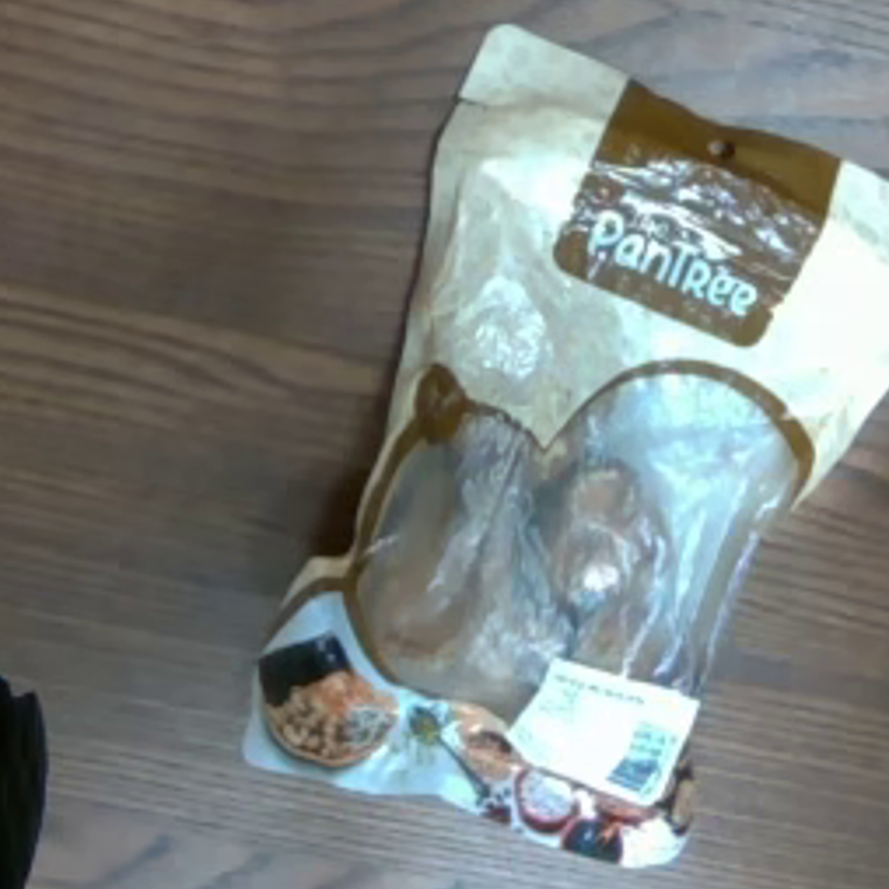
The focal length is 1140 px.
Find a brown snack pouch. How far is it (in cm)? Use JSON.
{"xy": [680, 274], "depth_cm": 33.3}
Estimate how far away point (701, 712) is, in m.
0.367
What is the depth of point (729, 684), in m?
0.367
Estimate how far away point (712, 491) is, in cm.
33.8
